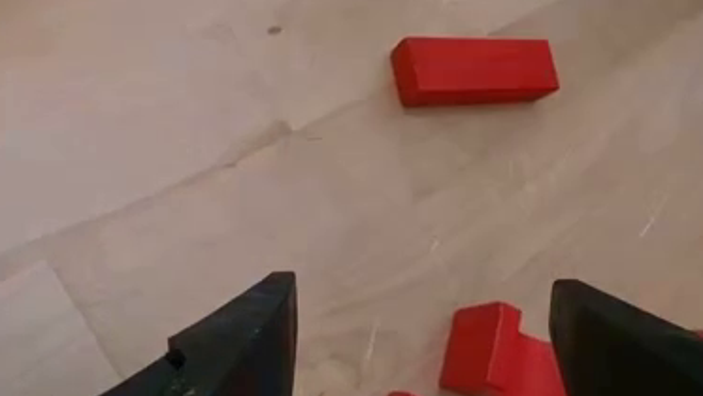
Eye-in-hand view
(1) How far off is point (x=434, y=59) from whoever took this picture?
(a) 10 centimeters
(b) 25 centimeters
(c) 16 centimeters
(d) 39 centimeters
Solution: b
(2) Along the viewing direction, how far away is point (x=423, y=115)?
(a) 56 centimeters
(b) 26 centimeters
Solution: b
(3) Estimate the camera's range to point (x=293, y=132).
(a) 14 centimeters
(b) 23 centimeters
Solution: b
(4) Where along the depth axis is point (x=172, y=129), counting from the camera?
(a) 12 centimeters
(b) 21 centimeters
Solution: b
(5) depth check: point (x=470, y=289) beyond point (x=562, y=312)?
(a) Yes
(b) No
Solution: a
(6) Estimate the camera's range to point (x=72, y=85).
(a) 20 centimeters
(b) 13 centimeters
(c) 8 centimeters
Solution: a
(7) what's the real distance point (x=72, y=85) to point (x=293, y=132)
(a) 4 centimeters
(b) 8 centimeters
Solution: b
